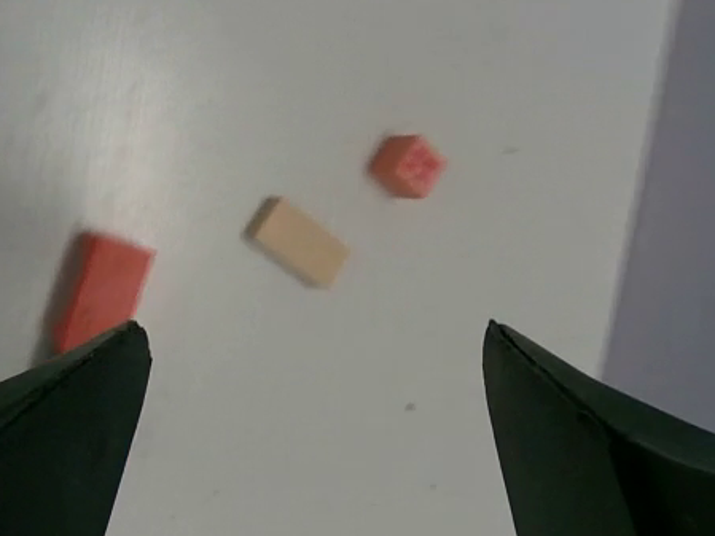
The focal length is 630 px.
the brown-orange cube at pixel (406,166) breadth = 4.3 centimeters
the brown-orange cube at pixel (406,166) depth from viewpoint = 39.3 centimeters
